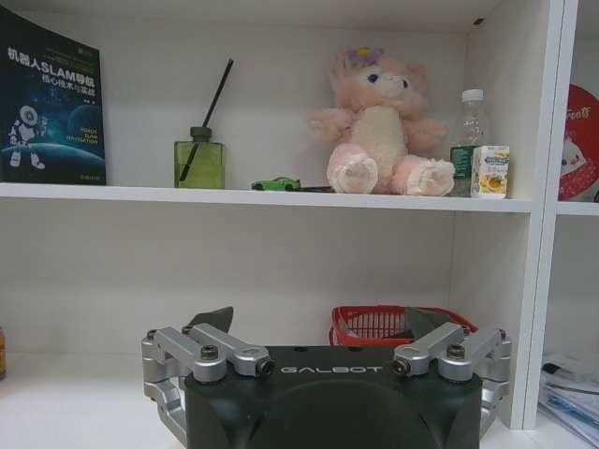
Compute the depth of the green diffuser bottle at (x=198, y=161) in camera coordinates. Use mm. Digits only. 693
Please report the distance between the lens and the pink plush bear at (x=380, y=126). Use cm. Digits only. 62.0
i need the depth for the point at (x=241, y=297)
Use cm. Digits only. 76.0
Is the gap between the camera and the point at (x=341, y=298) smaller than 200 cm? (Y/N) Y
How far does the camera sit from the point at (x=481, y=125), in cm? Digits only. 59.8
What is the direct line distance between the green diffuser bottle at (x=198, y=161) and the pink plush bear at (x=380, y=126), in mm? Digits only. 337
